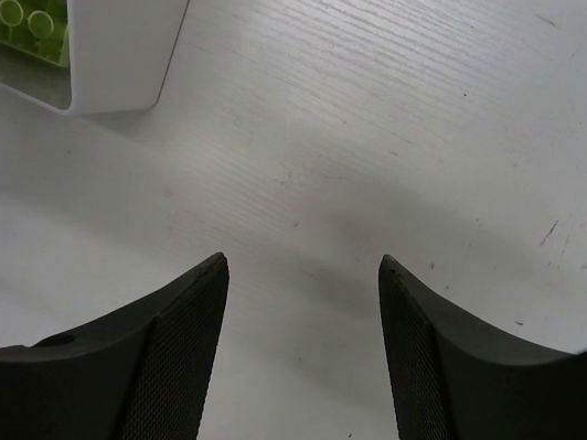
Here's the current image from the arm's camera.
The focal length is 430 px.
The lime lego at pixel 22,18 is located 19.6 centimetres from the end effector's fingertips.
